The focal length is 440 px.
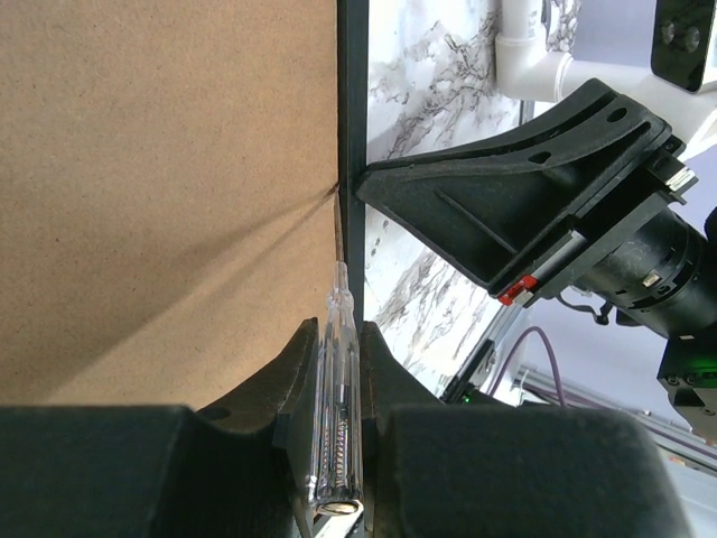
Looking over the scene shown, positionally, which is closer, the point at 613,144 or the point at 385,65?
the point at 613,144

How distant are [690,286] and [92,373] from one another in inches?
10.38

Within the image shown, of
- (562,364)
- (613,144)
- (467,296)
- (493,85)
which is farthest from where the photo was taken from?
(562,364)

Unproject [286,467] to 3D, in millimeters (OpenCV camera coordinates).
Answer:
(-12, 32, 71)

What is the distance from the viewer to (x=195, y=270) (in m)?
0.155

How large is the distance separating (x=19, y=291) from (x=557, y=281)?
0.660 ft

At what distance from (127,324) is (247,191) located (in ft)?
0.199

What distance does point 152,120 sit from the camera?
125 mm

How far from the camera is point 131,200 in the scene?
0.419 ft

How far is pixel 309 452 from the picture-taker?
0.337 feet

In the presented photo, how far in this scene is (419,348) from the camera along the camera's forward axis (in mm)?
389

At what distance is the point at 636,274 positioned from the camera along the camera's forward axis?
0.693 feet

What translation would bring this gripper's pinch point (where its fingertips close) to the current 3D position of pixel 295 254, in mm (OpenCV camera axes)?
(-23, -27, 47)

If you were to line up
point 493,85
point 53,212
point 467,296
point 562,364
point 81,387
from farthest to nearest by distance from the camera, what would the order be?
point 562,364 → point 467,296 → point 493,85 → point 81,387 → point 53,212

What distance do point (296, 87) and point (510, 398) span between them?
81.0 centimetres

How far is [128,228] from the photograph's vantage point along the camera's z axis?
130 millimetres

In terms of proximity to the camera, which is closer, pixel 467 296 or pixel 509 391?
pixel 467 296

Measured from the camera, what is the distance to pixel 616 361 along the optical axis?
2.385 ft

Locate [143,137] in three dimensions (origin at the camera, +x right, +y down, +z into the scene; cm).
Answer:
(-6.2, -3.9, 12.4)

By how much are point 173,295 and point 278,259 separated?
4.9cm

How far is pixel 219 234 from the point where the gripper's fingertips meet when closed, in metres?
0.056

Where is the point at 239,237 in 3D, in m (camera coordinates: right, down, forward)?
(-0.046, -0.014, 0.165)

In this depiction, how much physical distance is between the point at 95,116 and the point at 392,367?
0.325 ft

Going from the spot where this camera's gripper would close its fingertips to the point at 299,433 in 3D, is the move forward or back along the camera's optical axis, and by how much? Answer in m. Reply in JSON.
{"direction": "back", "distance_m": 0.064}

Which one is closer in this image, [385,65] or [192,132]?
[192,132]

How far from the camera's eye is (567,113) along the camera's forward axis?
0.201 metres

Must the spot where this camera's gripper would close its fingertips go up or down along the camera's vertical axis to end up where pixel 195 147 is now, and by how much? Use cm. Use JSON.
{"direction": "up", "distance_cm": 5.9}
